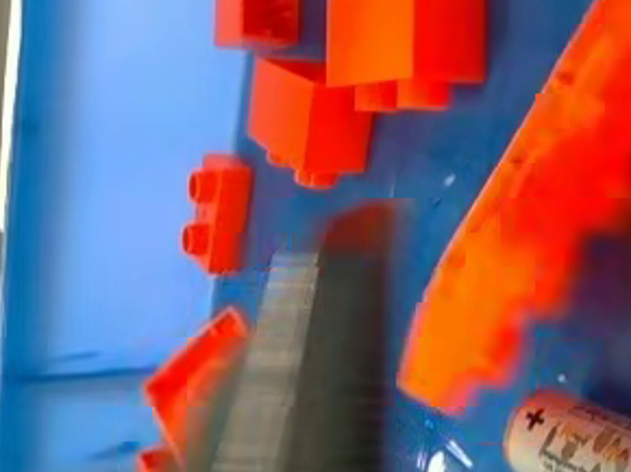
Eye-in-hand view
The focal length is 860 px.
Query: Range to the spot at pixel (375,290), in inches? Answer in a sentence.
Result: In this image, the depth of the spot at pixel (375,290) is roughly 3.1 inches.
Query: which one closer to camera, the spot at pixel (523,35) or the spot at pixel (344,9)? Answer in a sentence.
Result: Looking at the spot at pixel (523,35) and the spot at pixel (344,9), what sits nearer the lens is the spot at pixel (523,35).
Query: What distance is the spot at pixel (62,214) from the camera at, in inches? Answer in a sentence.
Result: Measured from the camera, the spot at pixel (62,214) is 10.2 inches away.
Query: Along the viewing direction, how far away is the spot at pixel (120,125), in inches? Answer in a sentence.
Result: In this image, the depth of the spot at pixel (120,125) is roughly 10.0 inches.
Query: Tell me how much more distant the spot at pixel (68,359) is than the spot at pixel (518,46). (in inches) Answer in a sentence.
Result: The depth gap between the spot at pixel (518,46) and the farther spot at pixel (68,359) is 5.3 inches.
